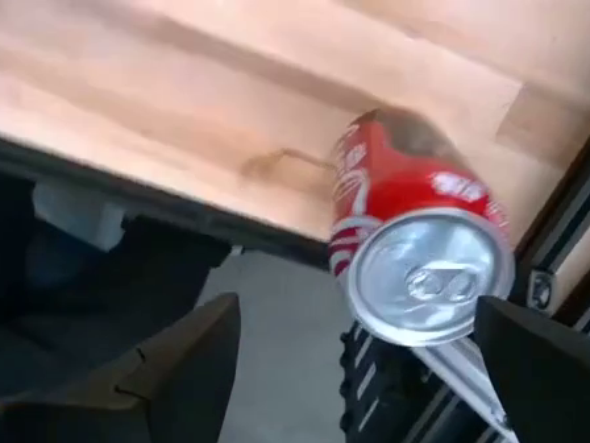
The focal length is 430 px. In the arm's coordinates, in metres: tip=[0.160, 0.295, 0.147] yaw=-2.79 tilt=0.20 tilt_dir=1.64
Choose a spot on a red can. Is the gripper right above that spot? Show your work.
Red can: at (420, 256)
Where the gripper would land: (366, 240)
Gap right in the picture ≈ 0.017 m
Gap up in the picture ≈ -0.004 m
Picture right, in the arm's axes = (cos(yaw), sin(yaw)) = (cos(-2.79), sin(-2.79)) = (-0.939, -0.344)
Picture up, in the arm's axes = (-sin(yaw), cos(yaw)) = (0.344, -0.939)
Move = gap right · picture right + gap up · picture up = 0.017 · (-0.939, -0.344) + (-0.004) · (0.344, -0.939) = (-0.017, -0.002) m
Goal = tip + move = (0.160, 0.295) + (-0.017, -0.002) = (0.143, 0.293) m
Length of the move = √((-0.017)² + (-0.002)²) = 0.017 m
Lined up (within 0.02 m)? 0.017 < 0.02, so yes
